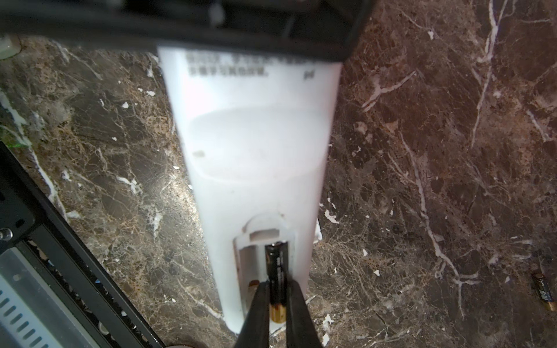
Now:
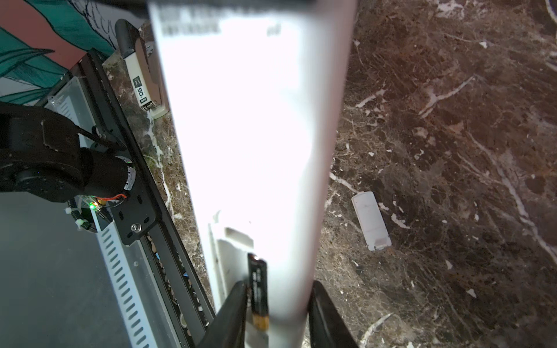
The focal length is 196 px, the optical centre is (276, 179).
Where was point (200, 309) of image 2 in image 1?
[123, 314]
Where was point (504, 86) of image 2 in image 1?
[436, 88]
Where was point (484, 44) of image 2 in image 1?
[431, 35]
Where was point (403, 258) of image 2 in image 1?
[330, 249]
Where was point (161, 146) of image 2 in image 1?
[21, 111]
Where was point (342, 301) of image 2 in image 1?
hidden
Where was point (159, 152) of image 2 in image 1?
[19, 120]
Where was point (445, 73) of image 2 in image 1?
[393, 62]
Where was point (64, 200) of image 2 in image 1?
out of view
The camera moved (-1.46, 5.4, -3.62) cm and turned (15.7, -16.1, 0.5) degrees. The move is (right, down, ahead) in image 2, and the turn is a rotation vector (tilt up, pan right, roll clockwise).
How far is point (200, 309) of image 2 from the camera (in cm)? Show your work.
In image 1: (123, 314)
Lens distortion: small, but non-square pixels can throw off triangulation
Depth by eye ≈ 26.4 cm
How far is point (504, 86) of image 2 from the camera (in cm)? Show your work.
In image 1: (436, 88)
Lens distortion: small
Without the rotation = (436, 88) rotated by (-15.7, 16.1, -0.5) degrees = (531, 127)
Shift in y = 127 - 86 = 41 px
Pixels from centre = 127 - 179 = -52 px
Depth = (focal length × move down - pixels from centre × move ahead) / shift = (196 × 5.4 - (-52) × (-3.62)) / 41 = (1058.4 - 188.24) / 41 = 870.16 / 41 = 21.2 cm
